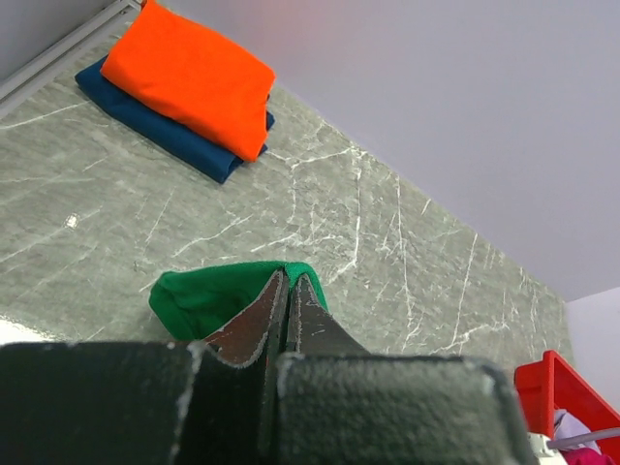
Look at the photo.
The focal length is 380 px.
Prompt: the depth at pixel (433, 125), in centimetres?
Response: Maybe 68.6 cm.

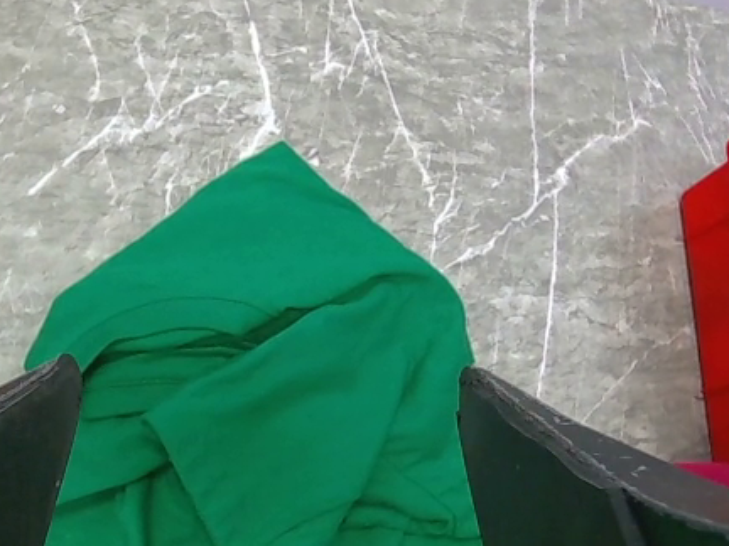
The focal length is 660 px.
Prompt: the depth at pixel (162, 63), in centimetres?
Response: Maybe 46.2 cm.

